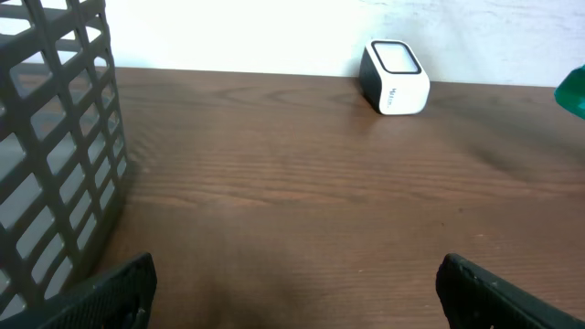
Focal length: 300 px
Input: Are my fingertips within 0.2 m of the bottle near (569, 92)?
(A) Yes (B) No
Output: B
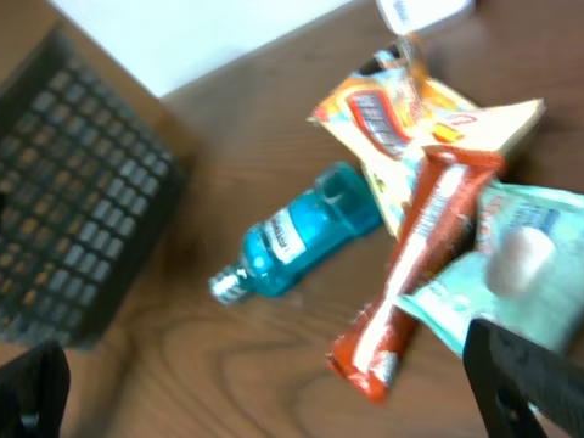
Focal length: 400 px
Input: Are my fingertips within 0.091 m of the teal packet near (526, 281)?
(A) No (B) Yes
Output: A
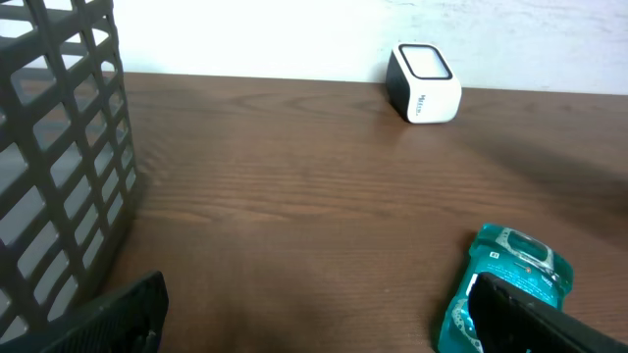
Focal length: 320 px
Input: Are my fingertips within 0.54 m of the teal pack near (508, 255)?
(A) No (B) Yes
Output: B
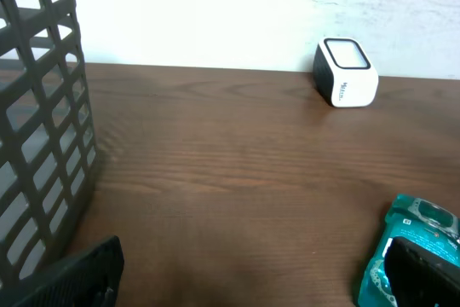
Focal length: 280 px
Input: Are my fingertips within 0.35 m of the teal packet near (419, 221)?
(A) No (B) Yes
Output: B
